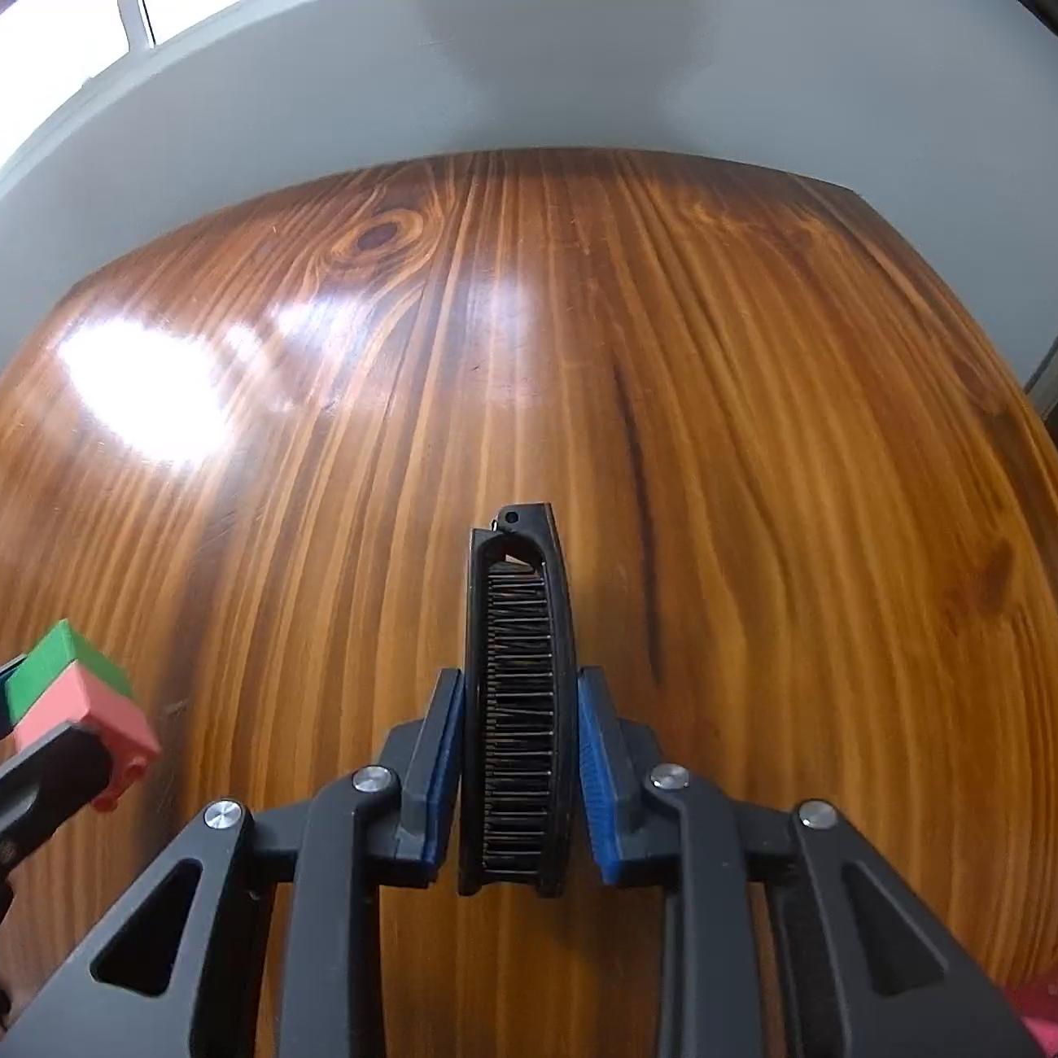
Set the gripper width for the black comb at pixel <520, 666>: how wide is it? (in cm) Approximately 2.2 cm.
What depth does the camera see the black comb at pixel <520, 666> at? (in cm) Somewhere near 10.8 cm.
